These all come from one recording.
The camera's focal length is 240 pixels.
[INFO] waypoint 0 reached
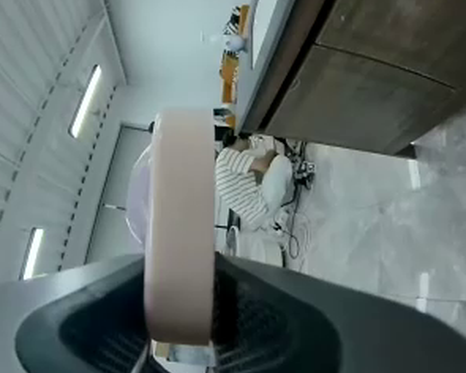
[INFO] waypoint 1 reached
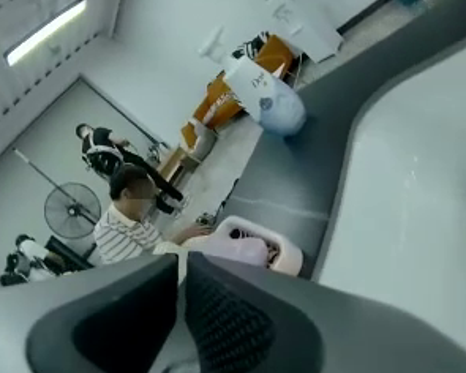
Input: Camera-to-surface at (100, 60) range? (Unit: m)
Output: Approx. 3.54 m.
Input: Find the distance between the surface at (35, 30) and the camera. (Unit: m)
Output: Approx. 1.59 m.
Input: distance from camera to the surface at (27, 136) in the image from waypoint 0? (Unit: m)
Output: Approx. 2.17 m.
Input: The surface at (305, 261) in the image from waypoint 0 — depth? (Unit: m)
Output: Approx. 1.74 m.
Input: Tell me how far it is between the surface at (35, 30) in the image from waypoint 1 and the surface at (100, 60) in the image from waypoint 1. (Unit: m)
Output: Approx. 2.11 m.
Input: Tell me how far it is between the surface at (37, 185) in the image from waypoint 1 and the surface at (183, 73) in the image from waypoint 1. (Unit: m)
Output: Approx. 3.29 m.
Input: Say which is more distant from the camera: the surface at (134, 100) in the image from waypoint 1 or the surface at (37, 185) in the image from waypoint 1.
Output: The surface at (134, 100) in the image from waypoint 1.
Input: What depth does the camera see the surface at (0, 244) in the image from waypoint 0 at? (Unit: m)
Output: Approx. 1.92 m.
